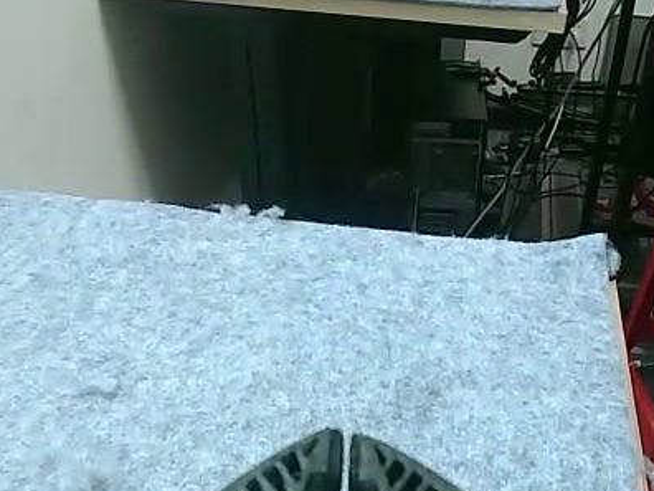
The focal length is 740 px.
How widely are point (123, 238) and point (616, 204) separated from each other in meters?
1.351

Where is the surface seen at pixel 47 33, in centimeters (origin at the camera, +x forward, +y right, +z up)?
(90.0, -31.3, 23.6)

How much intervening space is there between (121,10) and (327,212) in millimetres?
598

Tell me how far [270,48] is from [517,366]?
92.6 cm

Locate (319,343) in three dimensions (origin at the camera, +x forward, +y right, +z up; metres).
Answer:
(0.323, -0.003, -0.042)

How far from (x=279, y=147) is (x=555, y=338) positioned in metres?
0.960

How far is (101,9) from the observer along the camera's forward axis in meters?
0.998

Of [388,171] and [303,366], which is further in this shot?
[388,171]

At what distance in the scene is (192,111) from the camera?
1.274m

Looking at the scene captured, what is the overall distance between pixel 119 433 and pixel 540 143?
1.871 metres

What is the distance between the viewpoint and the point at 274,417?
28.5cm

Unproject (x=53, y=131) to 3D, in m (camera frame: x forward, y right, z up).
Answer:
(0.928, -0.319, 0.132)

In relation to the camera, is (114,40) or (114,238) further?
(114,40)

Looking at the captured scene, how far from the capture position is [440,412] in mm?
284

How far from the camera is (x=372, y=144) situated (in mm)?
1753

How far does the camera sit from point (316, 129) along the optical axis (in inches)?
54.64

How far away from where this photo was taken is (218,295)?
0.355 m

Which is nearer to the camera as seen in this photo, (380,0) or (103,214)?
(103,214)

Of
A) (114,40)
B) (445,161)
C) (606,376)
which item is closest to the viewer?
(606,376)

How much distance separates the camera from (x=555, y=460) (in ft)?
0.851

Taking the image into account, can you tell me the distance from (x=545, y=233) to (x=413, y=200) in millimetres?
372

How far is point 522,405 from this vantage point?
285mm

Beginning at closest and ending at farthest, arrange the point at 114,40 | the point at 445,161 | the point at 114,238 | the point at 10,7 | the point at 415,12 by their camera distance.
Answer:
the point at 114,238 < the point at 10,7 < the point at 415,12 < the point at 114,40 < the point at 445,161
